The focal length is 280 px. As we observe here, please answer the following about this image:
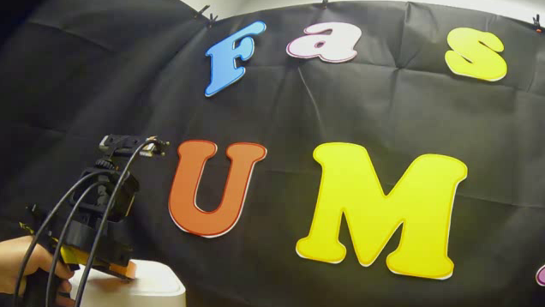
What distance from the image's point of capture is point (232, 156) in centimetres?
84.6

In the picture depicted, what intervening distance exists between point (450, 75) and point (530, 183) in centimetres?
44.6

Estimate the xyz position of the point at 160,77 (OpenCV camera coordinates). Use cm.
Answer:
(-57.5, -44.7, 123.3)

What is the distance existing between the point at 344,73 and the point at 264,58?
1.049 feet

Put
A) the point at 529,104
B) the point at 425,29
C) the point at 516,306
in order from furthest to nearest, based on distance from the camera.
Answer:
the point at 425,29
the point at 529,104
the point at 516,306

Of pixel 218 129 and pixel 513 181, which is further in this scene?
pixel 218 129

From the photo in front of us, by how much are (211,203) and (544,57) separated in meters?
1.297

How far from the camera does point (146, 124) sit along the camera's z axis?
1.138 meters

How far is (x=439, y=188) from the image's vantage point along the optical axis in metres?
0.566

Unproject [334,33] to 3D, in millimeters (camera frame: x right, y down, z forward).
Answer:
(179, -511, 899)

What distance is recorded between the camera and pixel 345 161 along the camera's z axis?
2.277ft

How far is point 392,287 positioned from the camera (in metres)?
0.528

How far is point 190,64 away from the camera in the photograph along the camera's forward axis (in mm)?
1158

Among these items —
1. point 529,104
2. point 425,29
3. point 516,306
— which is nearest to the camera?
point 516,306

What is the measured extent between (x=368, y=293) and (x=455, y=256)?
243 mm

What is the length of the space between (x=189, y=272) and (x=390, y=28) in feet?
3.855

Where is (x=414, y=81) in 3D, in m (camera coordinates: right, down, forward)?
(0.402, -0.275, 0.730)

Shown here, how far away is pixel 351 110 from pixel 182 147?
1.947ft

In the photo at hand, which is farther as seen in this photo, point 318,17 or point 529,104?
point 318,17

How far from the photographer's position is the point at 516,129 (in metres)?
0.531

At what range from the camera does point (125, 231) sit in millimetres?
989

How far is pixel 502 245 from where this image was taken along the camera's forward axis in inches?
17.18

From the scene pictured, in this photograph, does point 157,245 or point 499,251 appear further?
point 157,245
